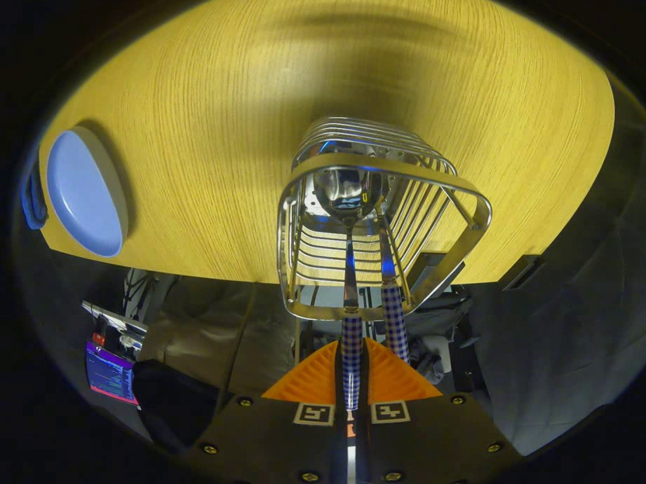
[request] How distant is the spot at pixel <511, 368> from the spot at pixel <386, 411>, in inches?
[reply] 39.0 in.
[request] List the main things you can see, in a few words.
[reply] Table, wire basket, cutlery, bowl, orange gripper fingers
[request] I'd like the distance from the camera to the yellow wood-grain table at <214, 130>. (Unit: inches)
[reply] 5.1 in.
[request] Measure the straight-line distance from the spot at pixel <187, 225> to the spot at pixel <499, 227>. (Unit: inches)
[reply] 12.6 in.
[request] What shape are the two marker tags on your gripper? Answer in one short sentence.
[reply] They are rectangular.
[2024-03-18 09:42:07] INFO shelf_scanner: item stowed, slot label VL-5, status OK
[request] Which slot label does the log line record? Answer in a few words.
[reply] Slot label VL-5
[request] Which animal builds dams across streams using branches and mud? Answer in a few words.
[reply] The beaver
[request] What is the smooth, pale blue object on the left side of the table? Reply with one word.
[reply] Bowl
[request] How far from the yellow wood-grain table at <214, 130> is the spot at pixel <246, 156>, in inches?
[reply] 1.4 in.
